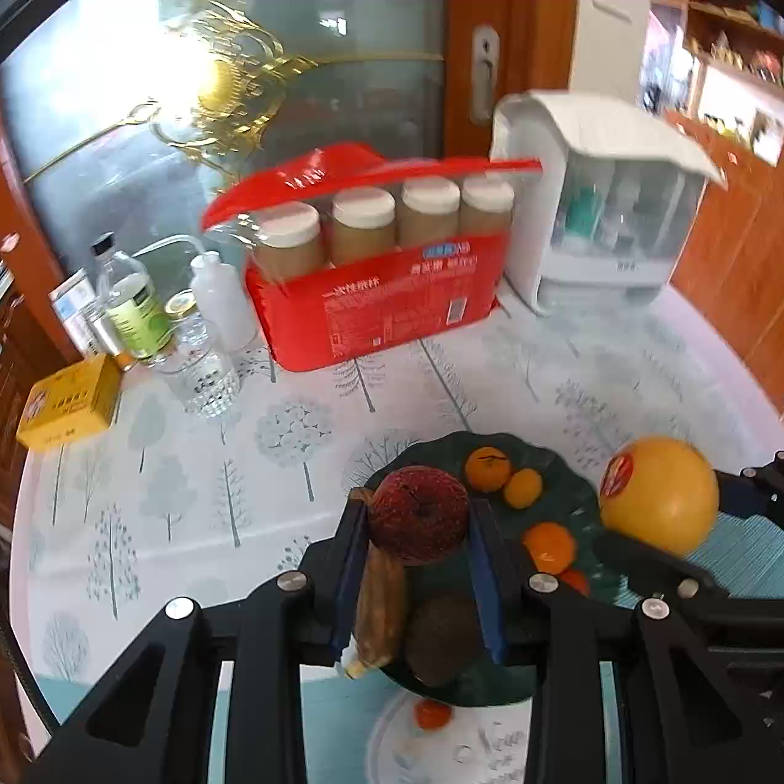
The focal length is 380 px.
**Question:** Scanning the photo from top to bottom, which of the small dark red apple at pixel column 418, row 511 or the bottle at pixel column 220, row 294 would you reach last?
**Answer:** The small dark red apple.

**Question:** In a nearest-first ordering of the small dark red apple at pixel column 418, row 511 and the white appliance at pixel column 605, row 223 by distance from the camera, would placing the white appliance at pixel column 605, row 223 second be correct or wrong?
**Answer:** Correct.

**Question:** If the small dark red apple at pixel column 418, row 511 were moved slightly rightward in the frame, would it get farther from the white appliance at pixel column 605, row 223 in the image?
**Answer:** No.

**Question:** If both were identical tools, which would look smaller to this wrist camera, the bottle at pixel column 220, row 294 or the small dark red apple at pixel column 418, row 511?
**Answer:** The bottle.

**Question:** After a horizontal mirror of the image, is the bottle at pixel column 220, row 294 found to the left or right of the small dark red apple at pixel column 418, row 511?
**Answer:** Right.

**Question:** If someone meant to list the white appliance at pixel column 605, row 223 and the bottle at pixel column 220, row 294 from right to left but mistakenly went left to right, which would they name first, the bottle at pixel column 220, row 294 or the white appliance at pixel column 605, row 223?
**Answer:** The bottle.

